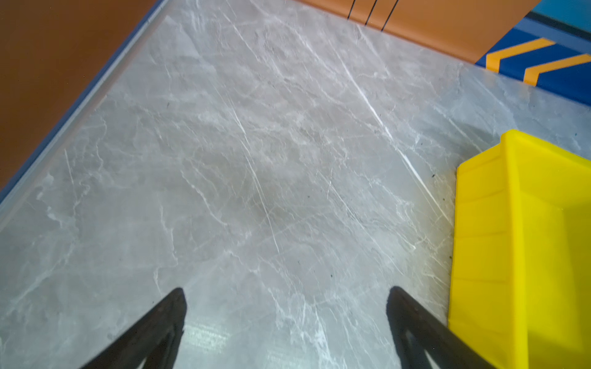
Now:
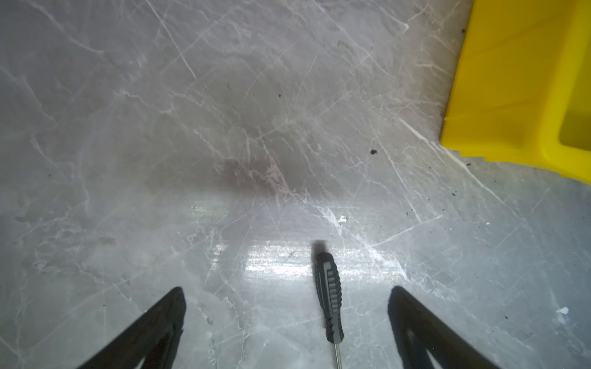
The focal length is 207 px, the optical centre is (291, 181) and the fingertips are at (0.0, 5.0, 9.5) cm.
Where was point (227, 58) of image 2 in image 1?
[301, 244]
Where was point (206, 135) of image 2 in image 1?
[276, 294]
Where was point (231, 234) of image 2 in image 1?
out of view
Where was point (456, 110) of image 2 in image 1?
[456, 317]
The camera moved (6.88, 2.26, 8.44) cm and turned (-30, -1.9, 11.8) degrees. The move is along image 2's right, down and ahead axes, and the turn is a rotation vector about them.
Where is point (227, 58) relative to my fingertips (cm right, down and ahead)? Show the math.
In image 1: (301, 244)
Lens distortion: small
With the camera's turn undone = (301, 244) rotated by (30, 1.9, -11.8) degrees = (309, 130)
Shift in x = 309 - 227 = 82 px
Pixels from centre = 309 - 291 = 18 px
Depth = (focal length × move right - pixels from centre × move ahead) / shift = (207 × 6.88 - 18 × 8.44) / 82 = (1424.16 - 151.92) / 82 = 1272.24 / 82 = 15.5 cm
Right of the camera ≈ -4.7 cm
Down from the camera ≈ -8.6 cm
Offset = (right, down, depth) - fingertips = (-4.7, -8.6, 15.5) - (0.0, 5.0, 9.5) = (-4.7, -13.6, 6.0) cm
Between the fingers? no
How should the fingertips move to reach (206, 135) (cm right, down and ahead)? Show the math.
In image 1: (276, 294)
Lens distortion: small
With the camera's turn undone = (276, 294) rotated by (30, 1.9, -11.8) degrees = (294, 177)
Shift in x = 294 - 206 = 88 px
Pixels from centre = 294 - 291 = 3 px
Depth = (focal length × move right - pixels from centre × move ahead) / shift = (207 × 6.88 - 3 × 8.44) / 88 = (1424.16 - 25.32) / 88 = 1398.84 / 88 = 15.9 cm
Right of the camera ≈ -6.5 cm
Down from the camera ≈ -3.3 cm
Offset = (right, down, depth) - fingertips = (-6.5, -3.3, 15.9) - (0.0, 5.0, 9.5) = (-6.5, -8.3, 6.4) cm
Between the fingers? no
